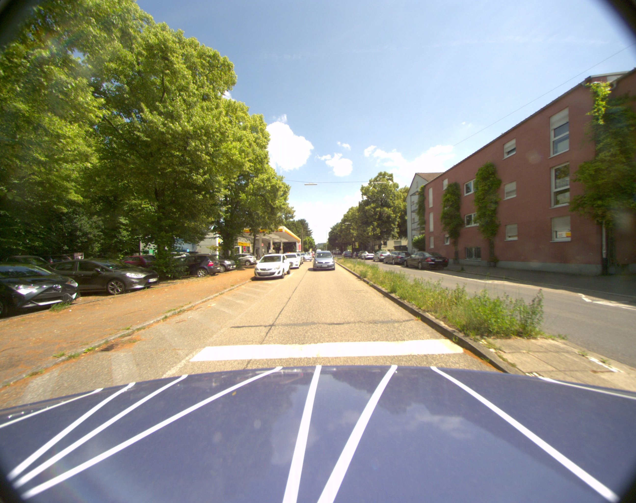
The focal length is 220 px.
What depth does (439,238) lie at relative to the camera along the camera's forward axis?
2379 cm

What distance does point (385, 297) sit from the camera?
724cm

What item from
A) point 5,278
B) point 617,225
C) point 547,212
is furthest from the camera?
point 547,212

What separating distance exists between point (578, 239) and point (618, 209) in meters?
1.77

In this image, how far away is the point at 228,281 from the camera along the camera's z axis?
12817 mm

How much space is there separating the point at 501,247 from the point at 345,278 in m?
11.6

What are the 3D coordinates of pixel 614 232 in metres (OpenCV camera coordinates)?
(13.47, -0.99, 10.20)

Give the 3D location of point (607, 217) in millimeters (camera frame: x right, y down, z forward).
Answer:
(12645, -1615, 9810)

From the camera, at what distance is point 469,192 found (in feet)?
65.7

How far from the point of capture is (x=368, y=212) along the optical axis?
42948 mm

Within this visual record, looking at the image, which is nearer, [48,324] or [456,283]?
[48,324]

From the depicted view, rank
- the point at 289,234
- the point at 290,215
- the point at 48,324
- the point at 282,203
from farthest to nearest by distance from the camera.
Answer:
1. the point at 289,234
2. the point at 290,215
3. the point at 282,203
4. the point at 48,324

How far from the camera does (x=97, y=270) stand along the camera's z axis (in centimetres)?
861

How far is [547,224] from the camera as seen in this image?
12430 millimetres

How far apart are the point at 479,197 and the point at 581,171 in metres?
5.80

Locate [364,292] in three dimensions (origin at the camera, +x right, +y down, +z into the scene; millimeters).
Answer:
(1745, 1507, 8651)

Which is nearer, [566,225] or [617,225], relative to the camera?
[617,225]

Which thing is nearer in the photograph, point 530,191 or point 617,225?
point 617,225

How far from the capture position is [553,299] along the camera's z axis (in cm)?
730

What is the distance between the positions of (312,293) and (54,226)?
131 ft

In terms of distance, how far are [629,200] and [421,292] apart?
1077cm

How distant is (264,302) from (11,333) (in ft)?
17.6

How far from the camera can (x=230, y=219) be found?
20.7 m
